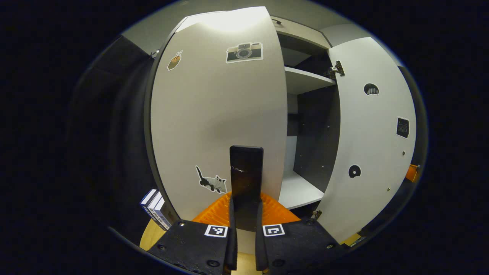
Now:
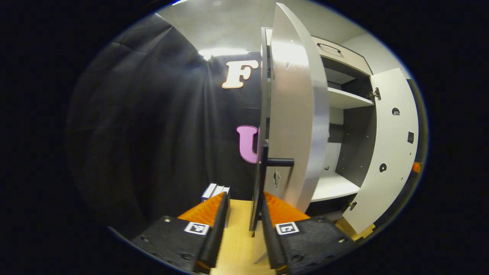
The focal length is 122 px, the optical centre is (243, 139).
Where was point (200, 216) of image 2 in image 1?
on the gripper
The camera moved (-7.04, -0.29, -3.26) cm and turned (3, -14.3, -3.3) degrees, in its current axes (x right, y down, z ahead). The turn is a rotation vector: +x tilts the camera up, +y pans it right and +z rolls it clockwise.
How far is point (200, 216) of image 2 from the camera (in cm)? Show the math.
Match in image 1: it moves with the camera, so can't triangulate
Estimated depth ≈ 7.2 cm
